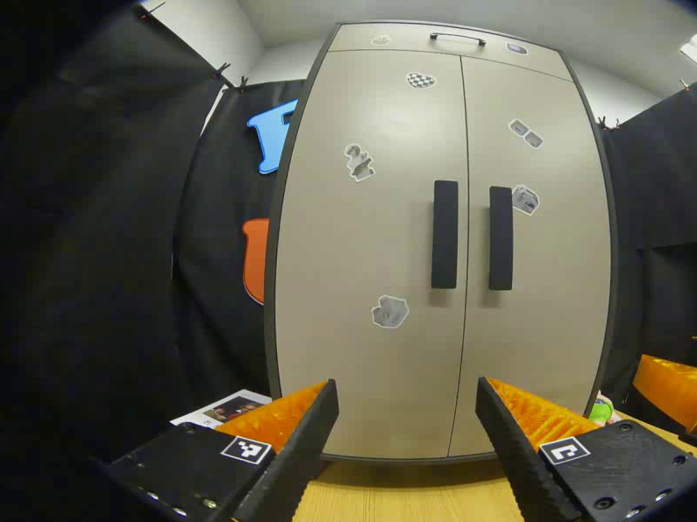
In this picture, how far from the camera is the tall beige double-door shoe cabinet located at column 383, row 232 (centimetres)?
About 34.0 cm
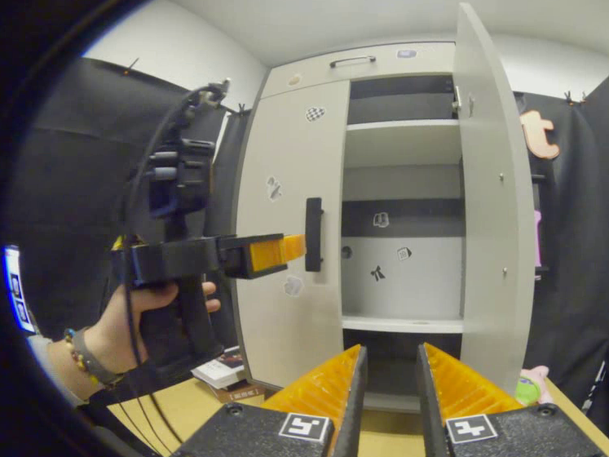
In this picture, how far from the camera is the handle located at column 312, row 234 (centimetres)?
About 46.7 cm
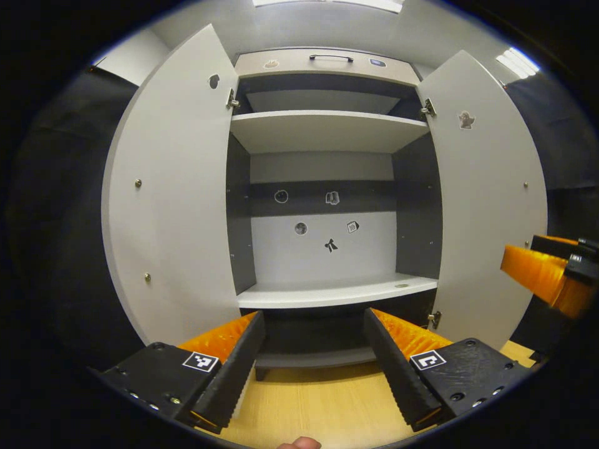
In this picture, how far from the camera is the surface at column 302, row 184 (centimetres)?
About 54.4 cm
